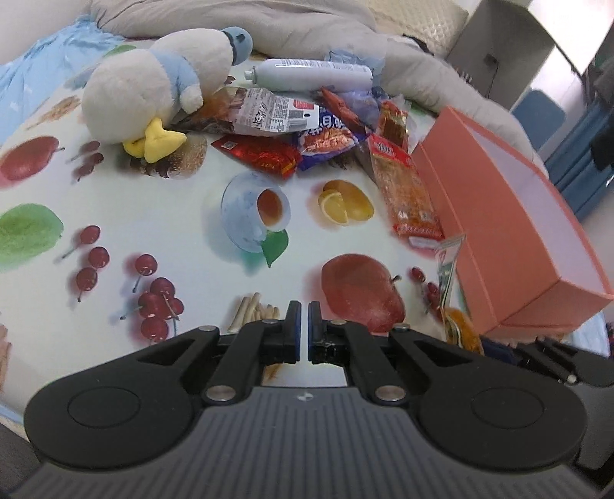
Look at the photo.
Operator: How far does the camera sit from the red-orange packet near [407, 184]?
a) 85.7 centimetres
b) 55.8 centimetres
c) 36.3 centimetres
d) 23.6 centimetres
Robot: c)
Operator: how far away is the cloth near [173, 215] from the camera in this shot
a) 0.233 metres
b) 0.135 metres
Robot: a)
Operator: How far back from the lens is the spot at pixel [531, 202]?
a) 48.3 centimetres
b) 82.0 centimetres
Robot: a)
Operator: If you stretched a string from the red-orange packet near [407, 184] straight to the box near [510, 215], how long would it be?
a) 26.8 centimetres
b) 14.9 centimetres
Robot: b)
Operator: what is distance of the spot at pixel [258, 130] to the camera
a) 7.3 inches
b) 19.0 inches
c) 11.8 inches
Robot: c)
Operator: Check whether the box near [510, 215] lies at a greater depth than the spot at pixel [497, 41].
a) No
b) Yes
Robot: a)
